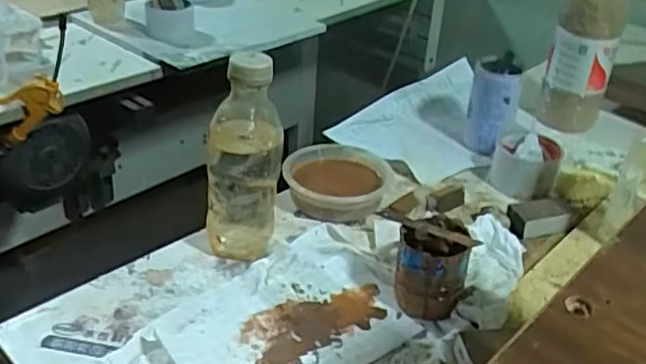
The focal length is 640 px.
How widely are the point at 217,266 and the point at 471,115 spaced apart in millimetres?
436

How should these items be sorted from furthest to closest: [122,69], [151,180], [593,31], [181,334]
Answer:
1. [151,180]
2. [122,69]
3. [593,31]
4. [181,334]

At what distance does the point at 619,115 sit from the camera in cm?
102.1

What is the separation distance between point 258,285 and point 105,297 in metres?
0.144

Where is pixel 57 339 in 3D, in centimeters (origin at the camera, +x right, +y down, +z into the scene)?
(-23.0, 13.7, 55.7)

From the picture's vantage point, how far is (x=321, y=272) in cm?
64.8

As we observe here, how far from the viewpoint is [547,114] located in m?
1.027

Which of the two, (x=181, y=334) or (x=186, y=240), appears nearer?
(x=181, y=334)

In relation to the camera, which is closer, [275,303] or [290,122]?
[275,303]

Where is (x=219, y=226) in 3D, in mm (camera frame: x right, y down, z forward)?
(-106, 45, 659)

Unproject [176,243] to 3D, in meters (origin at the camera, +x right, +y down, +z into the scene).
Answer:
(-0.155, 0.065, 0.681)

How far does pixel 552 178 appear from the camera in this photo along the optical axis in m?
0.784

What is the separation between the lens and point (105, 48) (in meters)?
1.069

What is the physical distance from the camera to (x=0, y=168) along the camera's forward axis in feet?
3.212

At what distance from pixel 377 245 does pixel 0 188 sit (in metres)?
0.679

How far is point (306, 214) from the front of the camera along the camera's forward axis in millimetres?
744

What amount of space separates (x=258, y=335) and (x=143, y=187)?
1.167 meters

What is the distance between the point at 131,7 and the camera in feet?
3.892

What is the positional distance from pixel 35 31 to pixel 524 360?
96.7 cm

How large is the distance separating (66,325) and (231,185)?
192 mm

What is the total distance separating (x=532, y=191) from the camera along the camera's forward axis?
2.604 ft

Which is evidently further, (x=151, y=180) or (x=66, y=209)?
(x=151, y=180)

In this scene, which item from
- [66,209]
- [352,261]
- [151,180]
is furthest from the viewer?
[151,180]
